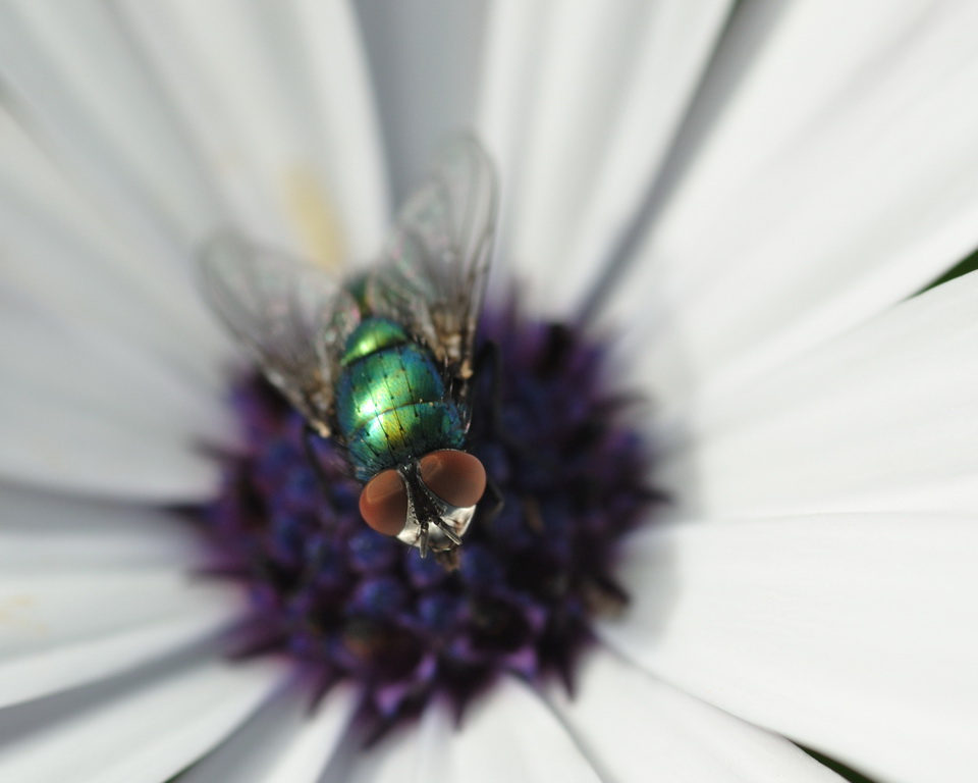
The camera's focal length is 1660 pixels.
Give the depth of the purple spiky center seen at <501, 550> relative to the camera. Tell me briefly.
Approximately 39 mm.

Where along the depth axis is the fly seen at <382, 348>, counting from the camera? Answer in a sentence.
I'd estimate 37 mm.

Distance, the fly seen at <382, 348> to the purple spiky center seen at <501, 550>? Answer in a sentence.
It comes to 6 mm.

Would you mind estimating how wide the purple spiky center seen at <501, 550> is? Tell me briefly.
11 mm, roughly.

